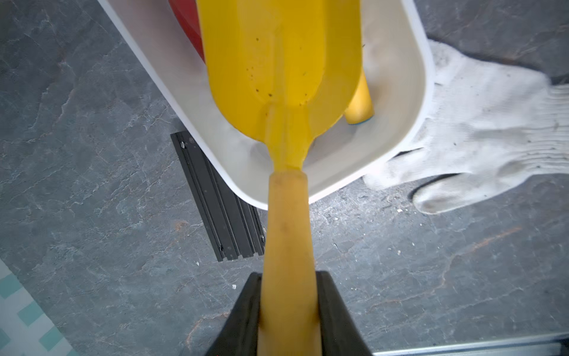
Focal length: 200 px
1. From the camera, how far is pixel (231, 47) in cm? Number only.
9.9
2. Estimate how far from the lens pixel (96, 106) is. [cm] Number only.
21.9
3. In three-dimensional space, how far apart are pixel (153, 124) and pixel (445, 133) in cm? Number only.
30.5
